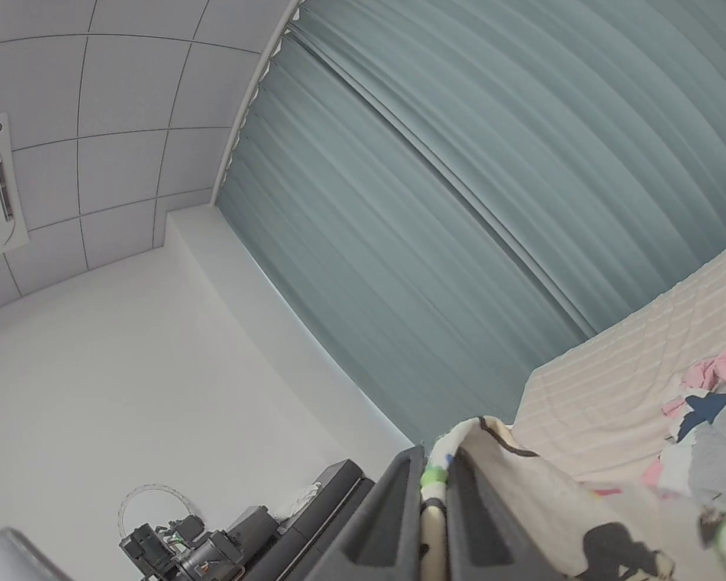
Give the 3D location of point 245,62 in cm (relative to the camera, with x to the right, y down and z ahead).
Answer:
(-84.5, -148.7, 173.2)

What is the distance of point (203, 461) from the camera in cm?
182.8

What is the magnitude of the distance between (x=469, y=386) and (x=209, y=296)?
1.996 metres

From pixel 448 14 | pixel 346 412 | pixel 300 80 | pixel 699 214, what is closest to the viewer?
pixel 699 214

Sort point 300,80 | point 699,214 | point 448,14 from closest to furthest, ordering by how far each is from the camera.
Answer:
point 699,214, point 448,14, point 300,80

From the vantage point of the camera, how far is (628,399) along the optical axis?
23.40 inches

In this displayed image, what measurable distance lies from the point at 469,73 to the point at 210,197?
2362 mm

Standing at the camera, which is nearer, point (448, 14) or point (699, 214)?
point (699, 214)

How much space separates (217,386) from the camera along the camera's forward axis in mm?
2176

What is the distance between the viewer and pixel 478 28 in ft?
3.404

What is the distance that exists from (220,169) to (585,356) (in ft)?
9.263

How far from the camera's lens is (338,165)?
174.6 cm

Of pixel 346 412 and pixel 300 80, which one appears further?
pixel 346 412

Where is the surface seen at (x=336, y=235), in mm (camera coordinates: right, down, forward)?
(-171, -344, 1941)

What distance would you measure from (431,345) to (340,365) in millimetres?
855

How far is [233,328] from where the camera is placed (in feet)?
7.337

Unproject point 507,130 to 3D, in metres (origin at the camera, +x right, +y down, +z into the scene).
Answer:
(0.607, -0.708, 1.139)

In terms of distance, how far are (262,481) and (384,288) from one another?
5.171ft

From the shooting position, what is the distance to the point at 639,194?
888 millimetres

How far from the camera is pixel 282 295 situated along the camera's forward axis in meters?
2.490

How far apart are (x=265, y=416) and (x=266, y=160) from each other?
185.5cm

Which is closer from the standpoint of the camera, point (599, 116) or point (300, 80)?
point (599, 116)

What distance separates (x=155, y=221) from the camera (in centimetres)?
235.5
